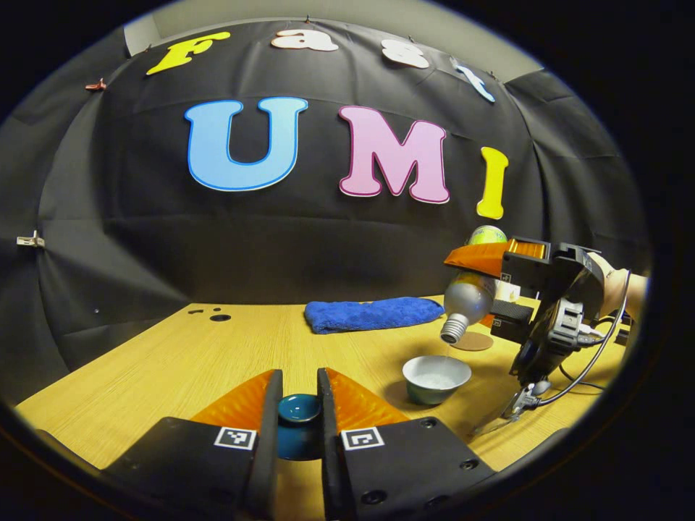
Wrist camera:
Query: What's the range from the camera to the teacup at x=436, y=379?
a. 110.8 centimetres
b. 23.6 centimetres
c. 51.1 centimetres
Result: b
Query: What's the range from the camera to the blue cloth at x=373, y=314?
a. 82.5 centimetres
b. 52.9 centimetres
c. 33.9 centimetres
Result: b
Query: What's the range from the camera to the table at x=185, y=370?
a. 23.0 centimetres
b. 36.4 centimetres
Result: a
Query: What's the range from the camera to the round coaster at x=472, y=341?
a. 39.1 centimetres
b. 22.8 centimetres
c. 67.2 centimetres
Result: a
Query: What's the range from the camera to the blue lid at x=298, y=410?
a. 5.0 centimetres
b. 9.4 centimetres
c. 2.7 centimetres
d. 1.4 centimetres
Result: b
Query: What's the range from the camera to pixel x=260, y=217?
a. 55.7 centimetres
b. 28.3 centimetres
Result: a
